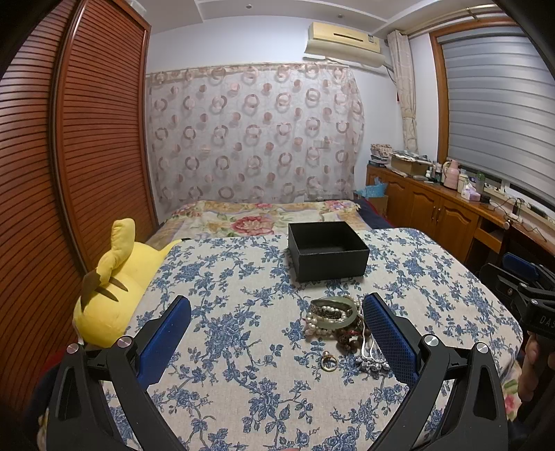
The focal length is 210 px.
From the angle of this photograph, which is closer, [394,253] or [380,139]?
[394,253]

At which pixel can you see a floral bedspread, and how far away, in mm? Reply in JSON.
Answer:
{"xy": [256, 216], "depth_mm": 1400}

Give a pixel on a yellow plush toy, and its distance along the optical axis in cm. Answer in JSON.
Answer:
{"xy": [111, 291], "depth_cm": 42.8}

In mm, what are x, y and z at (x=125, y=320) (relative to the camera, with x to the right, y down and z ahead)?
(-372, 205, 395)

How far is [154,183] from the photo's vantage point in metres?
2.014

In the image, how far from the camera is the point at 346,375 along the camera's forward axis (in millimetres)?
202

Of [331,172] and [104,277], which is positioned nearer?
[104,277]

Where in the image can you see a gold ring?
[327, 361]

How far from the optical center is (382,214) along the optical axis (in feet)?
6.388

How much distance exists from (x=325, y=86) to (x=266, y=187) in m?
1.304

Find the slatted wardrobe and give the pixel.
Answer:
(69, 156)

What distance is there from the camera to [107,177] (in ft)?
2.348

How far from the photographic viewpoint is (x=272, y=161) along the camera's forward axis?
2.117 meters

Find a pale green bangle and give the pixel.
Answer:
(333, 312)

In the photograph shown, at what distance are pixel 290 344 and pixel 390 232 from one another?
0.438 metres

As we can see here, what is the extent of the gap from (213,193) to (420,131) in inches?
92.33

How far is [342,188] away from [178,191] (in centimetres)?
180.8

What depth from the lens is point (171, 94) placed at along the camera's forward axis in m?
1.633

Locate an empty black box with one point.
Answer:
[327, 250]

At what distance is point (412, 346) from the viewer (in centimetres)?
6.1

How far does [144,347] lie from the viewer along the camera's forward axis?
0.204 feet

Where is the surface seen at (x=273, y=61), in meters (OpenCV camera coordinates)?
(-0.039, -1.788, 1.646)
